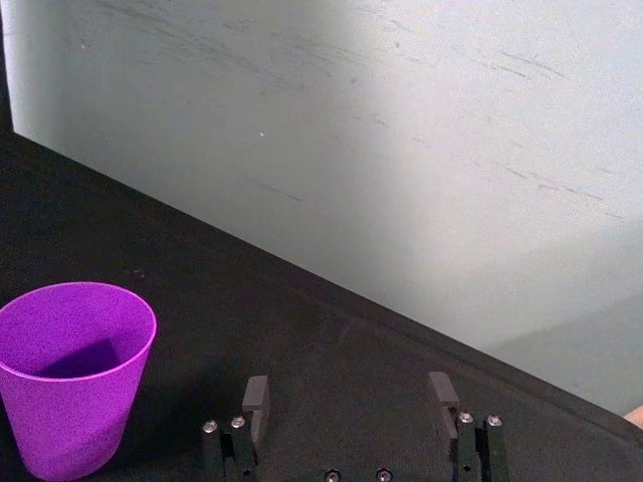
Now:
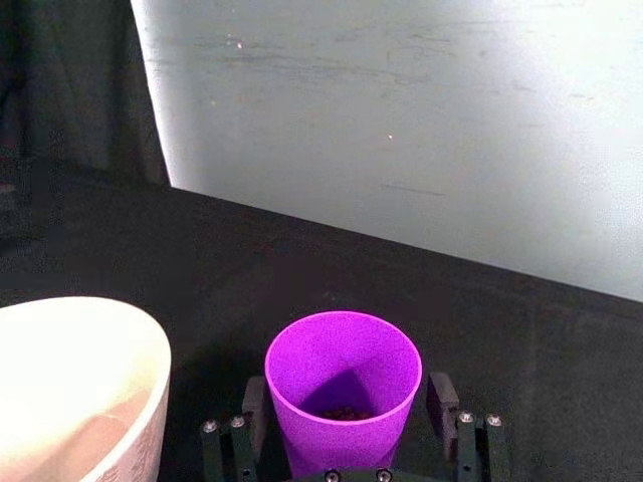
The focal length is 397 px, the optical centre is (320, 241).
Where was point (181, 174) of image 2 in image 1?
[29, 118]
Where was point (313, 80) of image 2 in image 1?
[197, 58]
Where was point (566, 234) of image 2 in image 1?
[393, 257]
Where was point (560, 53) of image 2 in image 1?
[412, 101]
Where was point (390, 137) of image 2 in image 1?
[261, 134]
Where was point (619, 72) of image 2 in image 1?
[450, 131]
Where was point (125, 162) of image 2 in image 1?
out of view
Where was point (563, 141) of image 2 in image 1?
[403, 176]
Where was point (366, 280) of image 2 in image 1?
[183, 264]
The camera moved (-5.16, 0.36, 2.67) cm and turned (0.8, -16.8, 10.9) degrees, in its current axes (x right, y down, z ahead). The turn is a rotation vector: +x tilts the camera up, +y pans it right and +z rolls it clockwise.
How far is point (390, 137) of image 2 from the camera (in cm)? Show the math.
Same point in image 1: (261, 134)
Lens distortion: small
Without the rotation = (261, 134) rotated by (-0.8, 16.8, -10.9) degrees = (359, 143)
Disparity in x = 359 - 390 = -31 px
Pixels from centre = 359 - 320 = 39 px
Depth = (focal length × move right - pixels from centre × move ahead) / disparity = (397 × (-5.16) - 39 × 2.67) / (-31) = (-2048.52 - 104.13) / (-31) = -2152.65 / (-31) = 69.4 cm
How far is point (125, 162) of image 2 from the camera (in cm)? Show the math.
Same point in image 1: out of view, so can't triangulate
Estimated depth ≈ 86.2 cm
